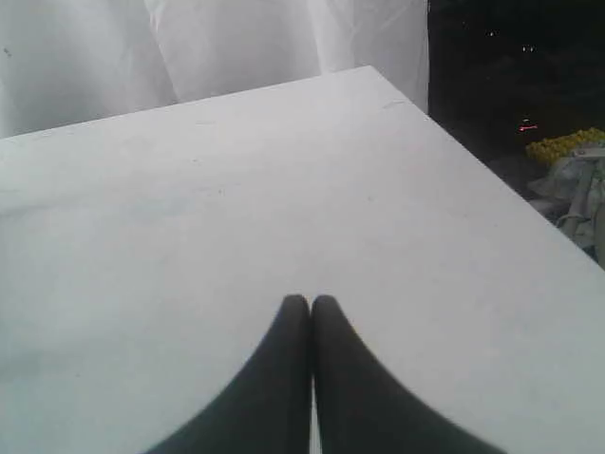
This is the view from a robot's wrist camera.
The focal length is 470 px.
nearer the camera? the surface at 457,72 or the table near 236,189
table near 236,189
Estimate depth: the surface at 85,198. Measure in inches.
20.8
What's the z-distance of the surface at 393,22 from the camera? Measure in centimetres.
72.2
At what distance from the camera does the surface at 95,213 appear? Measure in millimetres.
502
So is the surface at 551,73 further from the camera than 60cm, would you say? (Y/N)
Y
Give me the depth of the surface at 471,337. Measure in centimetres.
33.1
